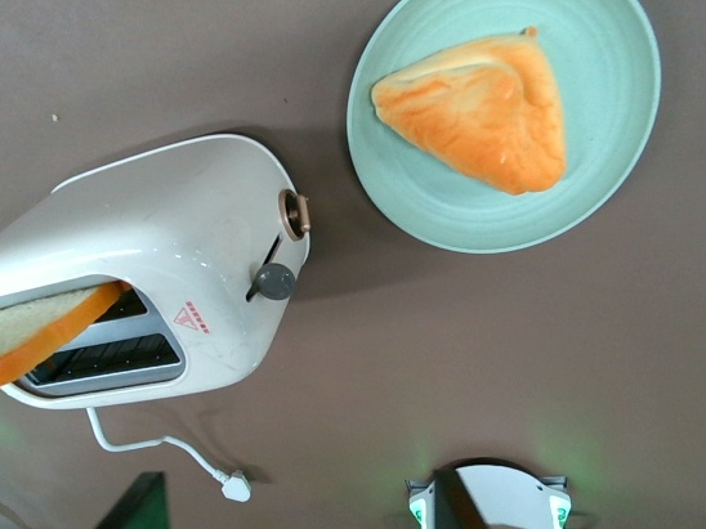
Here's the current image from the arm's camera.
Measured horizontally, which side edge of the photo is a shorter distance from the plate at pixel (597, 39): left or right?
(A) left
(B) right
B
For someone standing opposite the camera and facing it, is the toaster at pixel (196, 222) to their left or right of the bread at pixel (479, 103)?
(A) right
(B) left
A
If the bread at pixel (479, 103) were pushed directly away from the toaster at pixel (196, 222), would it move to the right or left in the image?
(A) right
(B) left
A
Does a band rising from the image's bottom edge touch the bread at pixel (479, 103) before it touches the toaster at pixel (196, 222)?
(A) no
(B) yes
A
